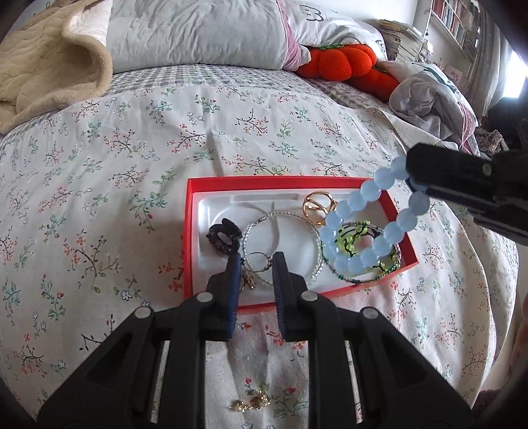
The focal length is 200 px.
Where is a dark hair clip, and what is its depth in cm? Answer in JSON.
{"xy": [228, 228], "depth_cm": 13.3}
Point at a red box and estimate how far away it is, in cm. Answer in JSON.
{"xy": [233, 182], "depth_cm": 15.2}
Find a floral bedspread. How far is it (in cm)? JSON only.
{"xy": [94, 176], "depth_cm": 20.7}
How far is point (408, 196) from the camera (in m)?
0.268
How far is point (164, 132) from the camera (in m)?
0.272
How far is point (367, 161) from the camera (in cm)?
32.0
